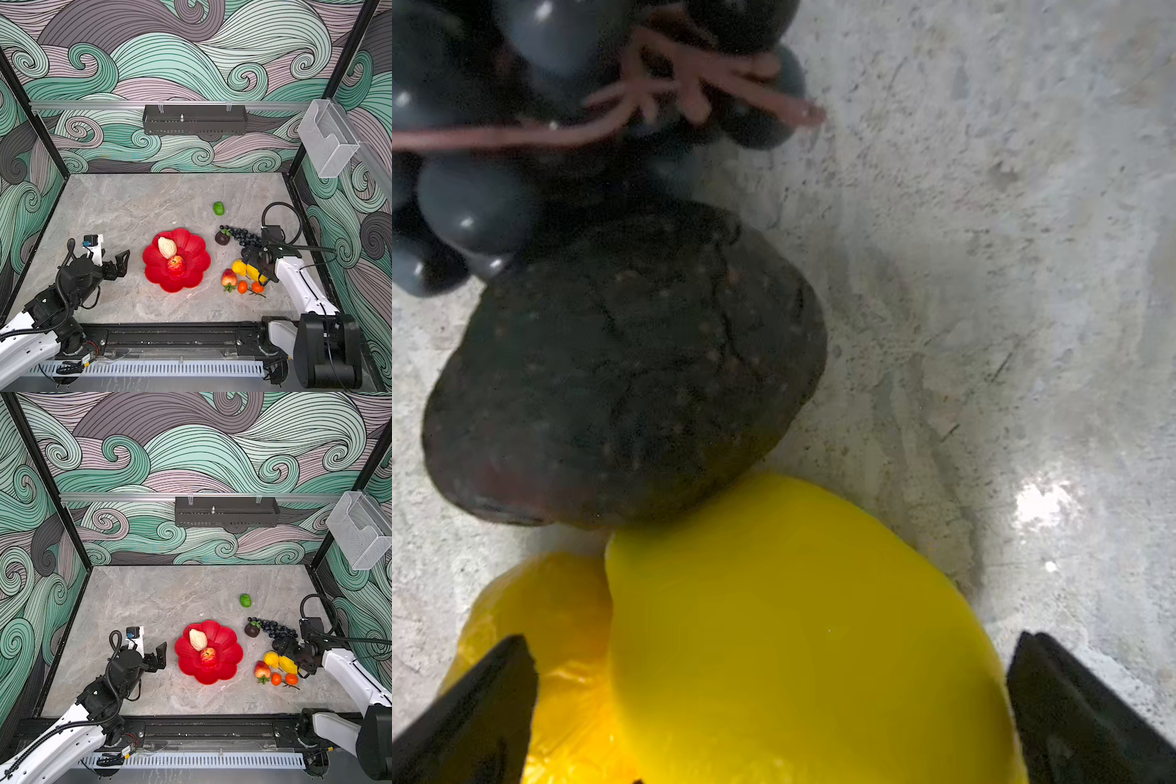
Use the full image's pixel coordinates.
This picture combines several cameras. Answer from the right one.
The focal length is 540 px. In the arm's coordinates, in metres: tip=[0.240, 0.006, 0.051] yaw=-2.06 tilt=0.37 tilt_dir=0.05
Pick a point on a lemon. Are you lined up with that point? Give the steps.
Lemon: pixel (811, 722)
Spot straight below the gripper: (765, 665)
Offset right in the image ~ 0.009 m
Offset up in the image ~ 0.002 m
Image right, in the arm's axes = (cos(yaw), sin(yaw)) = (cos(-2.06), sin(-2.06)) = (-0.470, -0.883)
Image up, in the arm's axes = (-sin(yaw), cos(yaw)) = (0.883, -0.470)
Move = offset right * image right + offset up * image up = 0.009 * (-0.470, -0.883) + 0.002 * (0.883, -0.470) = (-0.002, -0.009) m
Target = tip + move = (0.240, 0.006) + (-0.002, -0.009) = (0.238, -0.003) m
Distance to move = sqrt((-0.002)**2 + (-0.009)**2) = 0.009 m
Lined up (within 0.02 m)? 0.009 < 0.02, so yes
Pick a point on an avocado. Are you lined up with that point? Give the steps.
Avocado: pixel (623, 368)
Spot straight below the gripper: (765, 665)
Offset right in the image ~ -0.019 m
Offset up in the image ~ 0.051 m
Image right, in the arm's axes = (cos(yaw), sin(yaw)) = (cos(-2.06), sin(-2.06)) = (-0.470, -0.883)
Image up, in the arm's axes = (-sin(yaw), cos(yaw)) = (0.883, -0.470)
Move = offset right * image right + offset up * image up = -0.019 * (-0.470, -0.883) + 0.051 * (0.883, -0.470) = (0.054, -0.007) m
Target = tip + move = (0.240, 0.006) + (0.054, -0.007) = (0.294, -0.001) m
Distance to move = sqrt(0.054**2 + (-0.007)**2) = 0.054 m
Lined up (within 0.02 m)? 0.054 >= 0.02, so no
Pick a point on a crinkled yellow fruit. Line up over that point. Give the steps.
Crinkled yellow fruit: pixel (556, 614)
Spot straight below the gripper: (765, 665)
Offset right in the image ~ -0.050 m
Offset up in the image ~ -0.005 m (measured in the arm's xy plane; from this camera angle, the point appears above the landing spot)
Image right, in the arm's axes = (cos(yaw), sin(yaw)) = (cos(-2.06), sin(-2.06)) = (-0.470, -0.883)
Image up, in the arm's axes = (-sin(yaw), cos(yaw)) = (0.883, -0.470)
Move = offset right * image right + offset up * image up = -0.050 * (-0.470, -0.883) + (-0.005) * (0.883, -0.470) = (0.019, 0.046) m
Target = tip + move = (0.240, 0.006) + (0.019, 0.046) = (0.259, 0.052) m
Distance to move = sqrt(0.019**2 + 0.046**2) = 0.050 m
Lined up to begin with (within 0.02 m)? 0.050 >= 0.02, so no
